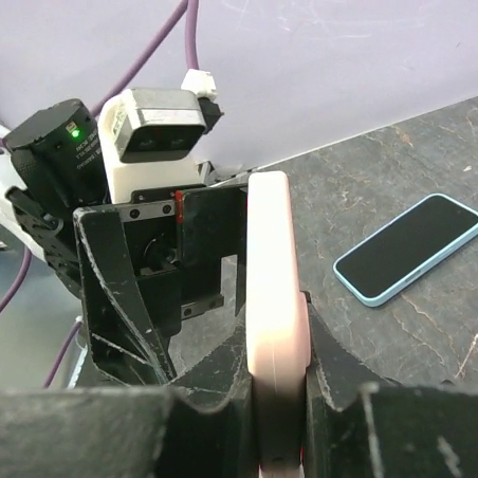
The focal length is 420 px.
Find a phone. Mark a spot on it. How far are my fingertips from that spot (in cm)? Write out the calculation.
Where the fingertips would meet: at (283, 312), depth: about 14.9 cm
Phone: at (409, 245), depth: about 42.5 cm
Ahead = object depth - fingertip depth = 42.5 - 14.9 = 27.6 cm
Right of the fingertips: about 12.6 cm
Down from the fingertips: about -3.0 cm
Straight-line distance = sqrt(ahead^2 + right^2 + down^2) = sqrt(27.6^2 + 12.6^2 + (-3.0)^2) = 30.5 cm
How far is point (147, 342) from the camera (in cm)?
21.1
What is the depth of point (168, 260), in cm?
26.7
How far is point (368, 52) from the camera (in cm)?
60.7
